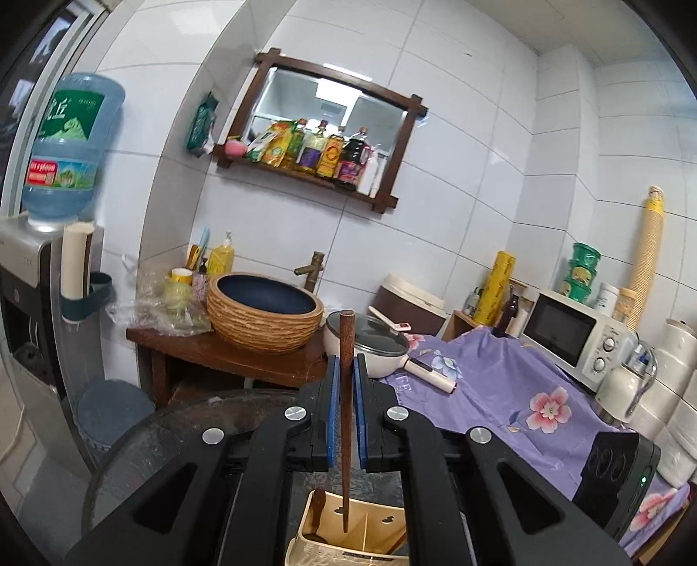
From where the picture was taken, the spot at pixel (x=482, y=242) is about 1231 millimeters away.
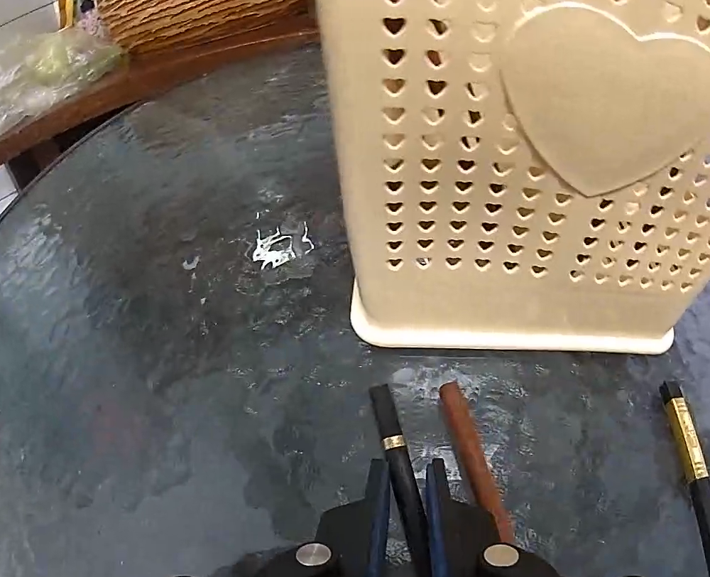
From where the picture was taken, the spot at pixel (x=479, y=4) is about 71 millimeters away.
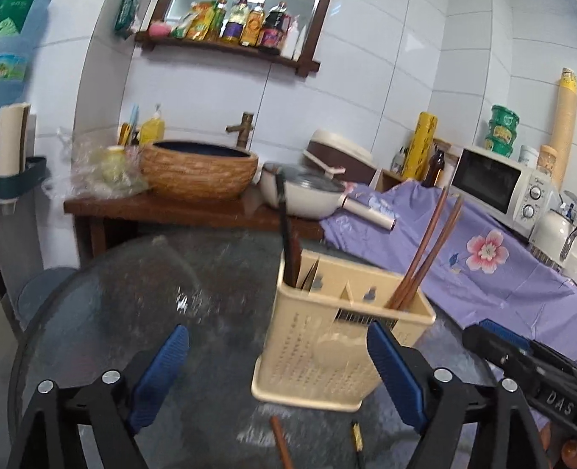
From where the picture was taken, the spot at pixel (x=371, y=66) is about 1040 millimeters away.
